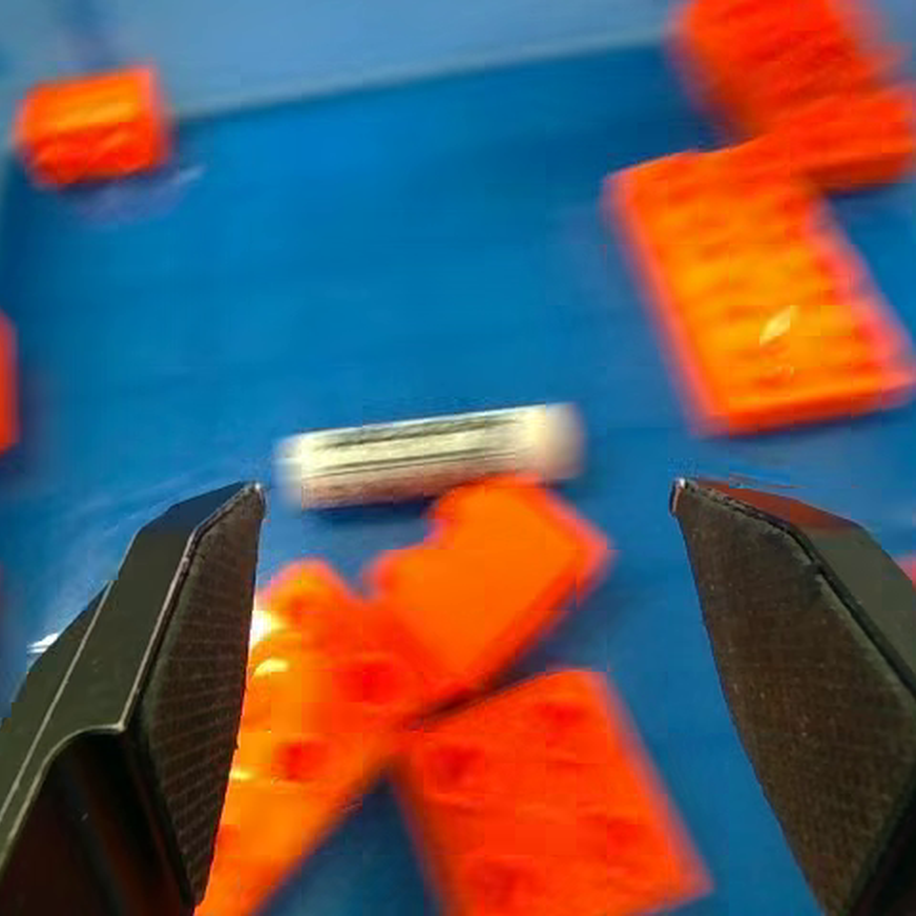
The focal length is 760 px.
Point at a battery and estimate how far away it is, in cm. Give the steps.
Position in the image: (386, 462)
Edges: (279, 475), (583, 439)
Size in the image = sqrt((583 - 279)^2 + (475 - 439)^2) = 306 px
Physical size: about 6.2 cm
Distance from the camera = focal length * physical size / size in the image = 760 * 6.2 / 306 = 15.4 cm
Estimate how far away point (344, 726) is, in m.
0.115
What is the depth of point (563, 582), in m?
0.126
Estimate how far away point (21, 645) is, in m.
0.144
